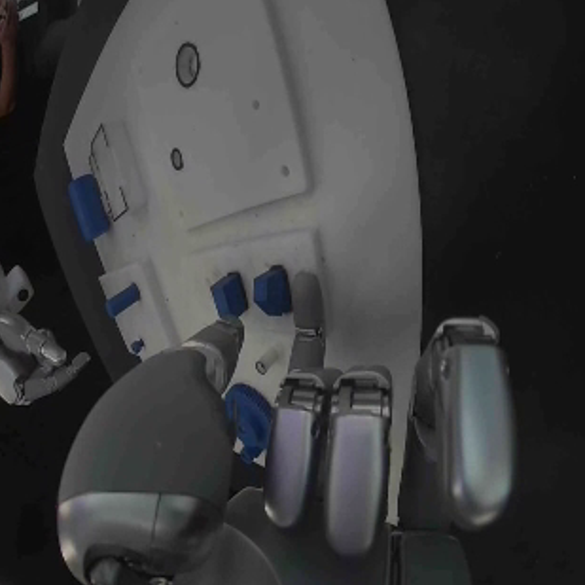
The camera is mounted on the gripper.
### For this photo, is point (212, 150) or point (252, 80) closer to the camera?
point (252, 80)

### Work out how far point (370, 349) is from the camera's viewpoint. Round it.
6 inches

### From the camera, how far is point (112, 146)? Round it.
7 inches

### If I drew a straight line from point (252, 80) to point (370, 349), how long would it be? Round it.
5 inches

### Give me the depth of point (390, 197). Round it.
4 inches

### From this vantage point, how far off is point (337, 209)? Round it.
5 inches

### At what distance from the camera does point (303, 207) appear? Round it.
5 inches

